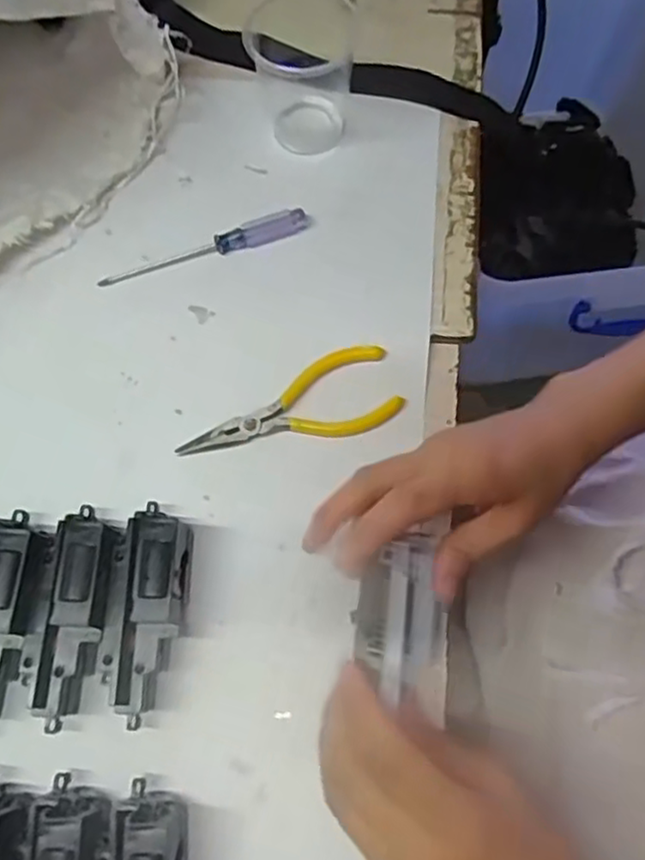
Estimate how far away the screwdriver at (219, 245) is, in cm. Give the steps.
Edges: (98, 286), (309, 215)
Real size parallel to the image plane ~ 13.5 cm
Apparent size = sqrt((309 - 98)**2 + (286 - 215)**2) = 223 px
Focal length ~ 670 px
Depth = focal length * real size / apparent size = 670 * 13.5 / 223 = 40.6 cm
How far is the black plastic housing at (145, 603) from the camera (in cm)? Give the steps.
Edges: (153, 502), (135, 731)
Real size parallel to the image plane ~ 11.4 cm
Apparent size = sqrt((153 - 135)**2 + (731 - 502)**2) = 230 px
Depth = focal length * real size / apparent size = 670 * 11.4 / 230 = 33.2 cm
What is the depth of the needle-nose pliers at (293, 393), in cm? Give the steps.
Edges: (175, 452), (404, 399)
Real size parallel to the image plane ~ 13.2 cm
Apparent size = sqrt((404 - 175)**2 + (452 - 399)**2) = 235 px
Depth = focal length * real size / apparent size = 670 * 13.2 / 235 = 37.6 cm
